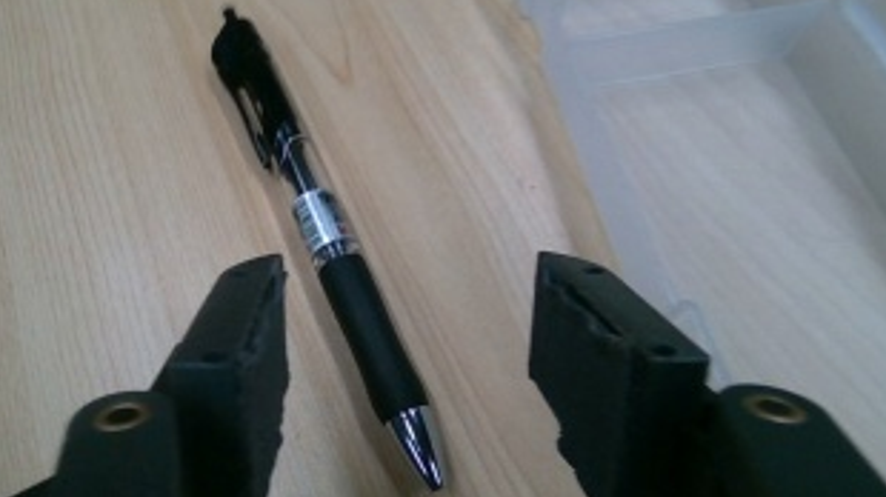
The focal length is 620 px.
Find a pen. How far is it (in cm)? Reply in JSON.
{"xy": [244, 64], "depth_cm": 17.7}
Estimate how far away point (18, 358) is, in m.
0.15
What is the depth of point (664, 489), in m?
0.07
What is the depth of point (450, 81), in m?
0.18
